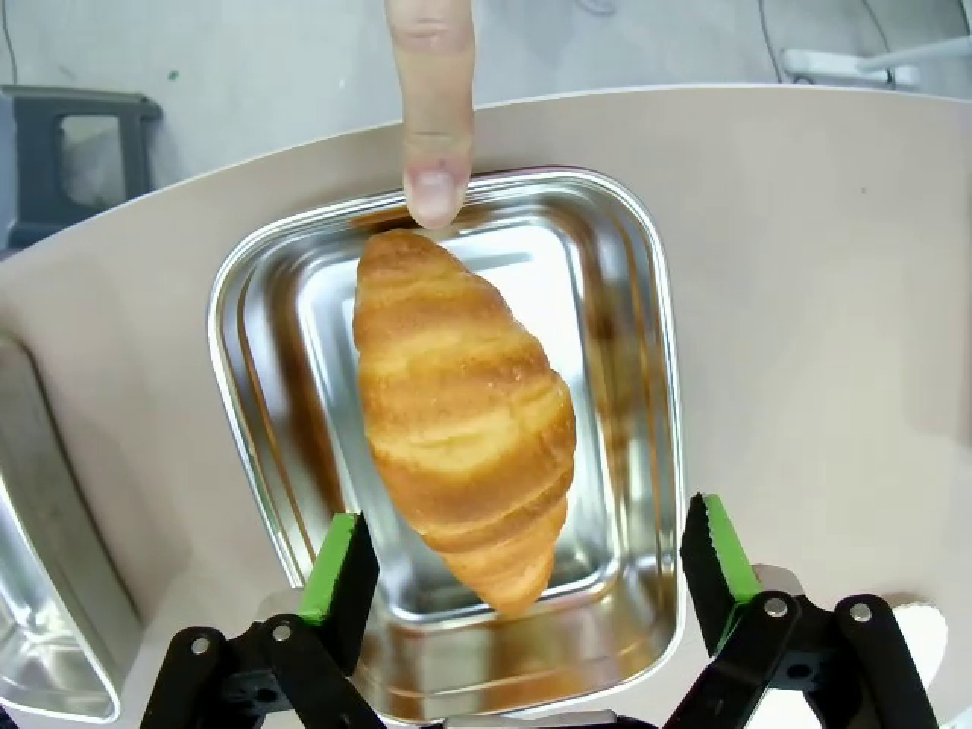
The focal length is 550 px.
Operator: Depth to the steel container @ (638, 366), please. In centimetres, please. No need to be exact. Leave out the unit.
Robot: 17
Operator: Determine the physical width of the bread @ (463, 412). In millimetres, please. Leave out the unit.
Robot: 65
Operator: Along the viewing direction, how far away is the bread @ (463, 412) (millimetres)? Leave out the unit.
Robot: 159
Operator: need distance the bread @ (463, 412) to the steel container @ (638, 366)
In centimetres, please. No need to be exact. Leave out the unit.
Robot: 6
